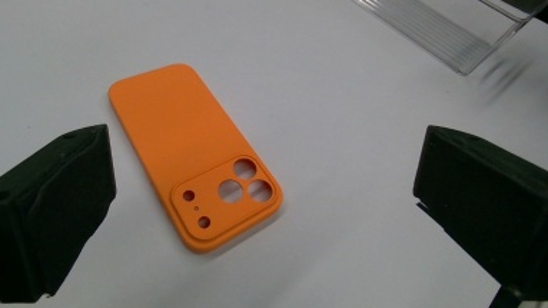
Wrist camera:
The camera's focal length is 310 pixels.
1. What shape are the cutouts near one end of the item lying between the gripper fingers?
The cutouts are round, with three larger circles and some smaller ones.
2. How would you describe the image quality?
Slightly soft and grainy, with dim, even lighting
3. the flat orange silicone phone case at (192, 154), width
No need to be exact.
Around 3 in
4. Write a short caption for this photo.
An orange phone case lies on a plain pale surface between two dark gripper fingers, with part of a clear rack at the top right.
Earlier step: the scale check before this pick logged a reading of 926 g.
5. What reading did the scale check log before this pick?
The scale check logged a reading of 926 g.
